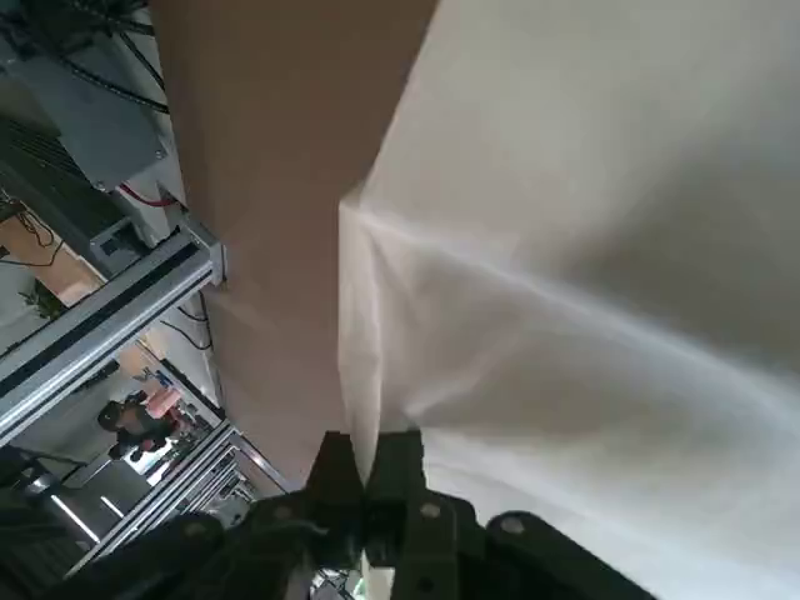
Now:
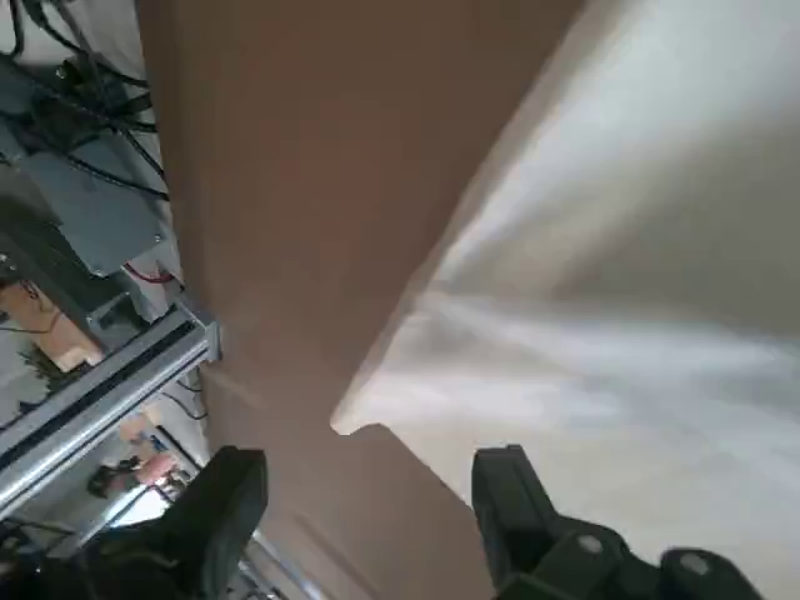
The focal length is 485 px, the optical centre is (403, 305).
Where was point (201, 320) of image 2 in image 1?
[205, 241]
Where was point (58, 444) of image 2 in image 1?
[72, 359]
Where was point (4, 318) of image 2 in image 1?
[3, 252]
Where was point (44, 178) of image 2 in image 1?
[40, 84]
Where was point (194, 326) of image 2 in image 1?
[198, 248]
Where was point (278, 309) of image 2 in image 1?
[282, 223]
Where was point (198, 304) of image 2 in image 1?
[201, 225]
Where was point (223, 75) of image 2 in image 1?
out of view
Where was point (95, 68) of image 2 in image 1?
out of view
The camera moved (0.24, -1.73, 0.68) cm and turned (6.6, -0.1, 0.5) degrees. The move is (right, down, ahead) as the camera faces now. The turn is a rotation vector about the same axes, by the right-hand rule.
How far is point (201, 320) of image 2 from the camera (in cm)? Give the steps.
In image 1: (205, 241)
Lens distortion: small
Corrected for the turn = (205, 241) rotated by (-6.6, 0.1, -0.5) degrees = (207, 299)
Parallax in y = 299 - 320 = -21 px
Pixels from centre = 299 - 305 = -6 px
Depth = (focal length * move down - pixels from centre * move ahead) / parallax = (485 * (-1.73) - (-6) * 0.68) / (-21) = (-839.05 - (-4.08)) / (-21) = -834.97 / (-21) = 39.8 cm
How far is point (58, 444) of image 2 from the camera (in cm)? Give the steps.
In image 1: (72, 359)
Lens distortion: small
Corrected for the turn = (72, 359) rotated by (-6.6, 0.1, -0.5) degrees = (67, 419)
Parallax in y = 419 - 444 = -25 px
Pixels from centre = 419 - 305 = 114 px
Depth = (focal length * move down - pixels from centre * move ahead) / parallax = (485 * (-1.73) - 114 * 0.68) / (-25) = (-839.05 - 77.52) / (-25) = -916.57 / (-25) = 36.7 cm
